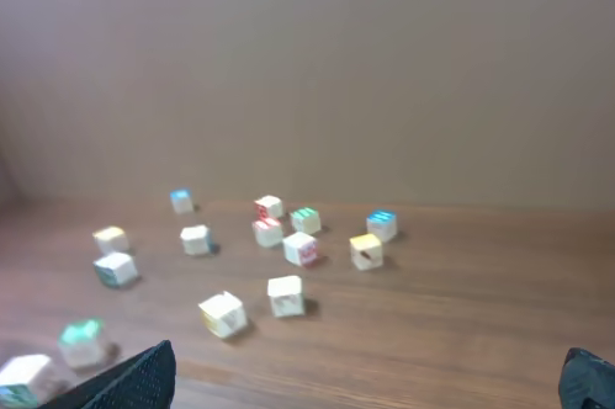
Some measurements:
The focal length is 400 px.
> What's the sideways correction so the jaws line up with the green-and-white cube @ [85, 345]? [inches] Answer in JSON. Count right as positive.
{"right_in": -10.4}
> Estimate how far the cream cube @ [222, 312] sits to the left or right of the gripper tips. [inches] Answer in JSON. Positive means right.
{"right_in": -5.6}
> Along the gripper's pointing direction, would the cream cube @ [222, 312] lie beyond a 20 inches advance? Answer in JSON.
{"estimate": false}
